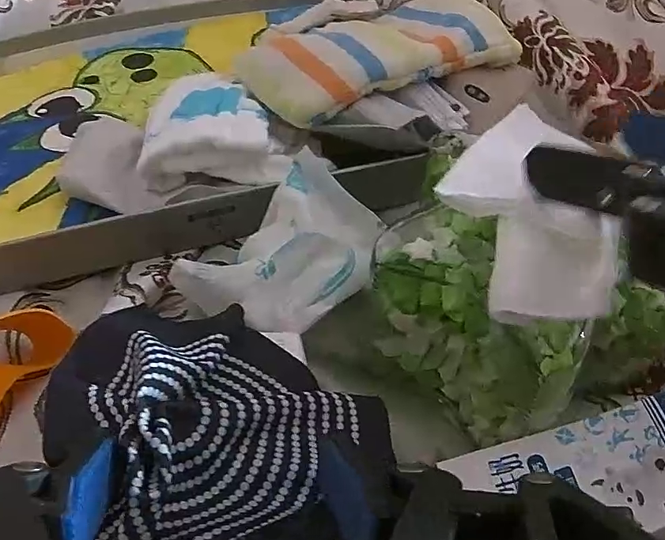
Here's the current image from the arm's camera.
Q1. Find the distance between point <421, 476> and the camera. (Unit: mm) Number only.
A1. 100

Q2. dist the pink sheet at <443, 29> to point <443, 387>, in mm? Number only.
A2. Not in frame.

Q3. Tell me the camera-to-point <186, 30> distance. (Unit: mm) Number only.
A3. 432

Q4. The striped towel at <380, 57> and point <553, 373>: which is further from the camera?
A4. striped towel at <380, 57>

